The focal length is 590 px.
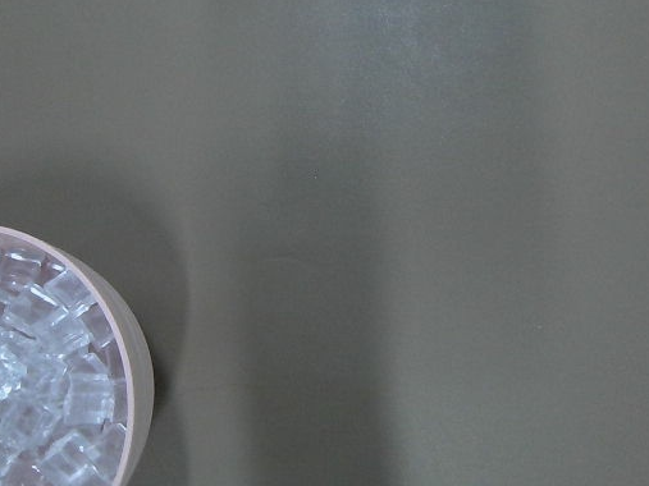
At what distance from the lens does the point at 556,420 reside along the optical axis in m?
0.367

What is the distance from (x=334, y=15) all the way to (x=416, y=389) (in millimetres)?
257

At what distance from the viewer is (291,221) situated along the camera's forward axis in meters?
0.400

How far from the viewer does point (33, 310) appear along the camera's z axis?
1.185 feet

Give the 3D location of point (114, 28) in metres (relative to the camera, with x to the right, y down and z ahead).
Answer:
(-0.151, -0.155, 0.430)

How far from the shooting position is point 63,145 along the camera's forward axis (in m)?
0.430

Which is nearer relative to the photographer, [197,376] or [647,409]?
[647,409]

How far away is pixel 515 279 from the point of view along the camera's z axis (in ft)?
1.232

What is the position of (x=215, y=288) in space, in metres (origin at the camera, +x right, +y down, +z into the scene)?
(-0.074, 0.031, 0.406)

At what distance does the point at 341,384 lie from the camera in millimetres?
389

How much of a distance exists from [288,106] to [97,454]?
0.248 m

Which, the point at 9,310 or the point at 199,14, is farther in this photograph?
the point at 199,14

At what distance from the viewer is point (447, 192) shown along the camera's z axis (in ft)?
1.264

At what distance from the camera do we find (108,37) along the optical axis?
1.411 feet

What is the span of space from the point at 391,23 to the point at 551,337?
232 millimetres

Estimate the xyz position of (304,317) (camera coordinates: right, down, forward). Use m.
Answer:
(-0.014, 0.050, 0.395)

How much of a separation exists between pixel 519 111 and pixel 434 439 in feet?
0.717

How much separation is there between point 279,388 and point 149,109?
215 millimetres

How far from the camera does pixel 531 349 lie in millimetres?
371

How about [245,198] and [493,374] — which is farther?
[245,198]

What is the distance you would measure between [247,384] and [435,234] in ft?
0.525
